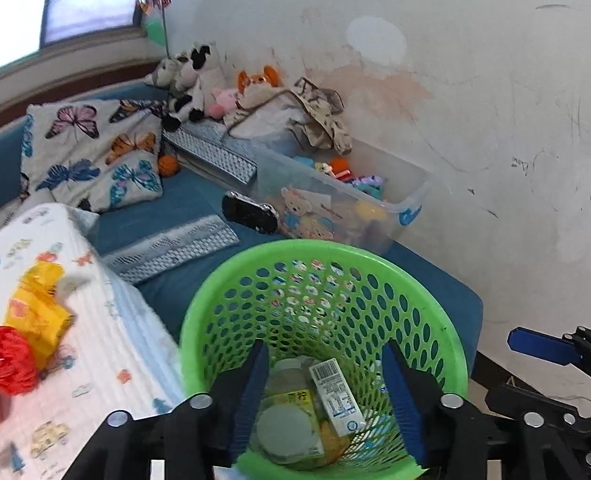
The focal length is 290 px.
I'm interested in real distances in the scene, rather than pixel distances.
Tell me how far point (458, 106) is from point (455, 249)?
428 millimetres

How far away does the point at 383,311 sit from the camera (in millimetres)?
346

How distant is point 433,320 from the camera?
287mm

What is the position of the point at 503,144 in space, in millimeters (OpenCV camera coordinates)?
(525, -268, 585)

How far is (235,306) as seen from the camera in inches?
12.21

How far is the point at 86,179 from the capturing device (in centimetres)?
79.1

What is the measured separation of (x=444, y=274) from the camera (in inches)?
31.85

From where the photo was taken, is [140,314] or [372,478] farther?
[140,314]

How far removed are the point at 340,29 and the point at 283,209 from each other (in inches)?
23.72

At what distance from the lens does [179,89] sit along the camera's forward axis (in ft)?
3.438

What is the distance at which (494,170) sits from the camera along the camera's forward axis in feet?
2.067

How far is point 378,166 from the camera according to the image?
844 millimetres

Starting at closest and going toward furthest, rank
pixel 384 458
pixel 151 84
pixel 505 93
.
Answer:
pixel 384 458, pixel 505 93, pixel 151 84

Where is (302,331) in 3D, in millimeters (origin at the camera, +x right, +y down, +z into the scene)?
(9, 132, 410)

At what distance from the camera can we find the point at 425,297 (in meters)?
0.300

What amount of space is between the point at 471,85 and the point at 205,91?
0.914 metres

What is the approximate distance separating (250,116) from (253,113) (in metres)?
0.013

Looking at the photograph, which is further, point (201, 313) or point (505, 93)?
point (505, 93)

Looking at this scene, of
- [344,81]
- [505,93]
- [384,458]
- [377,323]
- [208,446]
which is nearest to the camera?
[208,446]

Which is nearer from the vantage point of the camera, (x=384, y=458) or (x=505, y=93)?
(x=384, y=458)

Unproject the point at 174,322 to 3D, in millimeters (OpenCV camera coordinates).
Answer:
(-264, 170, 572)

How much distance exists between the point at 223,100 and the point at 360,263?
0.915 metres

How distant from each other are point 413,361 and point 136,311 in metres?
0.309
